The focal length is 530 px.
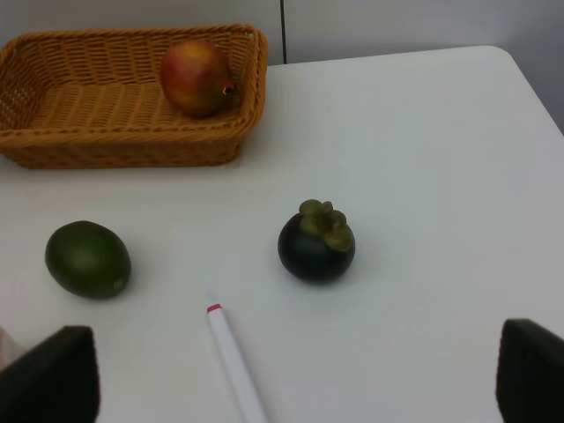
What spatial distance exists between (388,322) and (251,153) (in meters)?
0.231

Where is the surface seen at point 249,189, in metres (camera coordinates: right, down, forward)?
(-0.030, -0.025, 0.515)

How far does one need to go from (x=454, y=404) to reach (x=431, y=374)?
2.5cm

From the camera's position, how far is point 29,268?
467mm

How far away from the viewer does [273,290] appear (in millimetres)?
436

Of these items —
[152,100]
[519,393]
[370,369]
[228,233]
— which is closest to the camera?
[519,393]

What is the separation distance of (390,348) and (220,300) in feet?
0.456

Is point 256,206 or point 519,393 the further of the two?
point 256,206

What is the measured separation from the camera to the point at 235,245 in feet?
1.541

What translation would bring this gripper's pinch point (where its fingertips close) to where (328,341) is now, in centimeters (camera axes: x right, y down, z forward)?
(3.2, 6.5, 28.3)

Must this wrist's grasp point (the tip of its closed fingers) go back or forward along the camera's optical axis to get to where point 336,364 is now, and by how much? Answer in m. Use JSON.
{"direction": "forward", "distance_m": 0.271}

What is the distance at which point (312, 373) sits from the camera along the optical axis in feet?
1.269

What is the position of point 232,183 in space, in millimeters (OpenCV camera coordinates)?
(-47, -31, 521)

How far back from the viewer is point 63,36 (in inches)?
23.70

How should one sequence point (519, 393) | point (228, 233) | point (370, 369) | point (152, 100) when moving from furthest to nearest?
point (152, 100)
point (228, 233)
point (370, 369)
point (519, 393)

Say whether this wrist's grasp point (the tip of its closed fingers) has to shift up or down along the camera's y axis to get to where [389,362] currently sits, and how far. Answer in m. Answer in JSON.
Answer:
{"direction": "down", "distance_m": 0.077}

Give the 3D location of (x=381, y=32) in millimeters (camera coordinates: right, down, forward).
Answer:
(120, -218, 636)

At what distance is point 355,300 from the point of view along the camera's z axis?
0.425 metres

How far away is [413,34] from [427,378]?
423mm

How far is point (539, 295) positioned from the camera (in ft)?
1.370

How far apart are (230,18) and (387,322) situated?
15.80 inches

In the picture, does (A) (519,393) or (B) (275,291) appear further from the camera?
(B) (275,291)

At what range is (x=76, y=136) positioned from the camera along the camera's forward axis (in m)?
0.484

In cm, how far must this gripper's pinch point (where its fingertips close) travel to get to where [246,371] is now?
27.1

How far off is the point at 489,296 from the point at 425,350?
73 millimetres

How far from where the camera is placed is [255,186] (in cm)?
51.7

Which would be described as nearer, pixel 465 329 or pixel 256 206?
pixel 465 329
